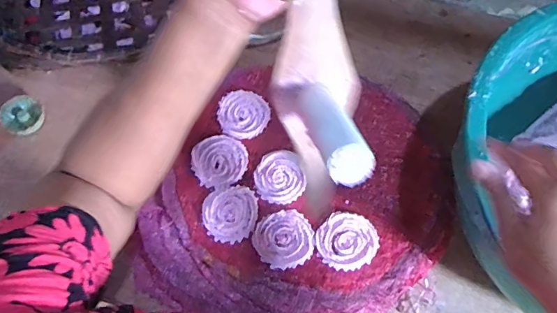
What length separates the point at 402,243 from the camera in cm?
57.4

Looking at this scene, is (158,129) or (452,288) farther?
(452,288)

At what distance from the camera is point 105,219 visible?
385 millimetres

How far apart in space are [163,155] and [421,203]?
14.41 inches

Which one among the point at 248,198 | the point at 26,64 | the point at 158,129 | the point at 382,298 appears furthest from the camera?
the point at 26,64

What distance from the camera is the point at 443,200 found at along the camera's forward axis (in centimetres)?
60.9

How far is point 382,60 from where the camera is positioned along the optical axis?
73.6cm

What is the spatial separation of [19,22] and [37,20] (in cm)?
2.5

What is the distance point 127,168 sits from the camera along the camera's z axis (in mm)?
380

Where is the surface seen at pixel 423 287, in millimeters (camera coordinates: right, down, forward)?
(185, 167, 561)

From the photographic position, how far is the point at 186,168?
24.18 inches

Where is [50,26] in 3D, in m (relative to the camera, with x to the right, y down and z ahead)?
(-0.358, -0.204, 0.689)

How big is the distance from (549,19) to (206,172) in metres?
0.476

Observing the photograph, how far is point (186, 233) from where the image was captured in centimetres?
58.1

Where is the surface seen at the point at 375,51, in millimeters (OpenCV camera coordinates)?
(166, -179, 747)

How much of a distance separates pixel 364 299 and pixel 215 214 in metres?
0.219

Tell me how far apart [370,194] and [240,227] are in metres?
0.185

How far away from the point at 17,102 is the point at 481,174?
2.094 feet

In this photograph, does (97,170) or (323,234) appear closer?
(97,170)

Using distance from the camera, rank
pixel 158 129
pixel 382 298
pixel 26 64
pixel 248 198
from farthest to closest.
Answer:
pixel 26 64 > pixel 248 198 > pixel 382 298 > pixel 158 129

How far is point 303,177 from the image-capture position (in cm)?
61.5

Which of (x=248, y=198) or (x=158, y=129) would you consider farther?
(x=248, y=198)

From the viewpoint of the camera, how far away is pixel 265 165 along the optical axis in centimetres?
62.4
